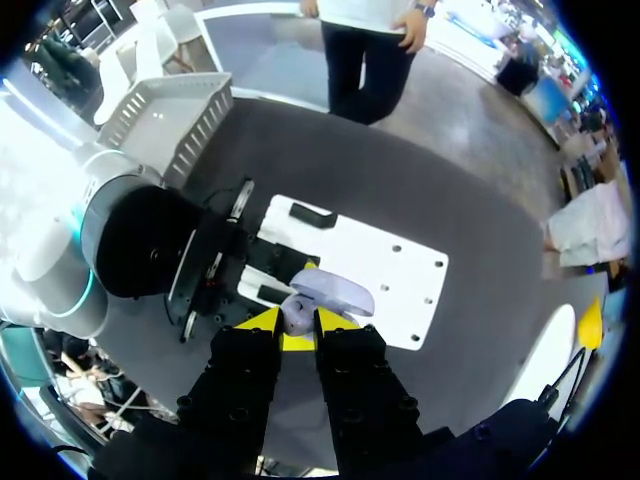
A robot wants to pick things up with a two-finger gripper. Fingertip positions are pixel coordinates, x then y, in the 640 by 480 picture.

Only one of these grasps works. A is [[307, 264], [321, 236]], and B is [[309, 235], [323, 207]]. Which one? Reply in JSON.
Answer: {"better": "B", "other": "misses"}

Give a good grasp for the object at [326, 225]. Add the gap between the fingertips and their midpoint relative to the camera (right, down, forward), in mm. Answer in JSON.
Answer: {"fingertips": [[308, 233], [317, 207]], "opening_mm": 40, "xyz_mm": [7, -19, 298]}

